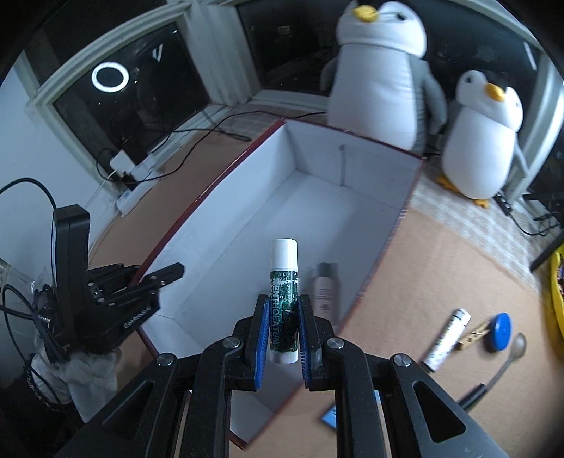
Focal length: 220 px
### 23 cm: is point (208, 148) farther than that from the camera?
yes

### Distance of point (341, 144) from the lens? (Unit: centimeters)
Roughly 24.4 cm from the viewpoint.

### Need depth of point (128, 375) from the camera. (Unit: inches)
9.1 in or so.

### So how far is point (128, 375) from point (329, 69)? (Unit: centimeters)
The distance is about 60.2 cm.

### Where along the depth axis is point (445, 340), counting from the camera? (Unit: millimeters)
Close to 176 mm.

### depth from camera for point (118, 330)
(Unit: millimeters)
Somewhere near 123 mm.

